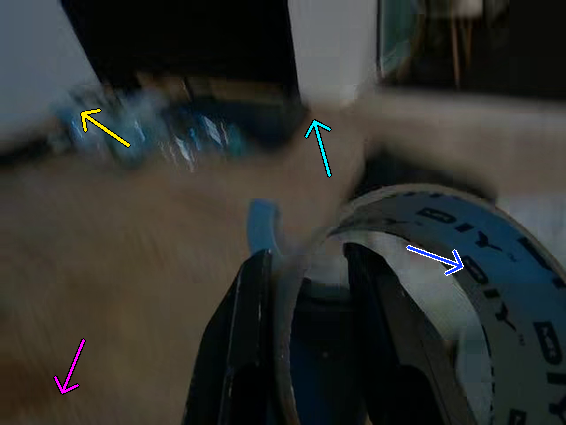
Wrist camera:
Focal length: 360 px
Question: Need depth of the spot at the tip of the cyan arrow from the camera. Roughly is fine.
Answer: 407 millimetres.

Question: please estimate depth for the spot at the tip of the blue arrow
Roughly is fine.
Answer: 102 millimetres.

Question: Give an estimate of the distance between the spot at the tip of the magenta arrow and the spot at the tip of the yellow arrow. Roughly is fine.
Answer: 347 millimetres.

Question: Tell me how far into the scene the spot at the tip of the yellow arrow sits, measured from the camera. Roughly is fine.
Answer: 441 millimetres.

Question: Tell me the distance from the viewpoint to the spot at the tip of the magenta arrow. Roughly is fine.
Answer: 203 millimetres.

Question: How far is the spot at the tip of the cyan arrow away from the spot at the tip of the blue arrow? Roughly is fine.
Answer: 326 millimetres.

